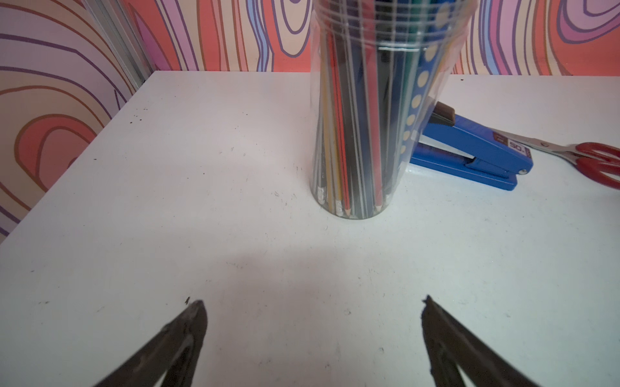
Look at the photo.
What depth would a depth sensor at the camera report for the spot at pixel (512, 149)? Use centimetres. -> It's 21 centimetres away.
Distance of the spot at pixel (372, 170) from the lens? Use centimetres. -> Roughly 16 centimetres.
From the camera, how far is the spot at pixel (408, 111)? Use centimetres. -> Depth: 13 centimetres.
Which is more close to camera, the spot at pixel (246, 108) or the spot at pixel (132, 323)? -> Closer: the spot at pixel (132, 323)
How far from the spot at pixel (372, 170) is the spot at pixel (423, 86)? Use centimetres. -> Roughly 6 centimetres in a straight line.
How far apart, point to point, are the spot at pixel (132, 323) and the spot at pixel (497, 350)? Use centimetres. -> About 25 centimetres.
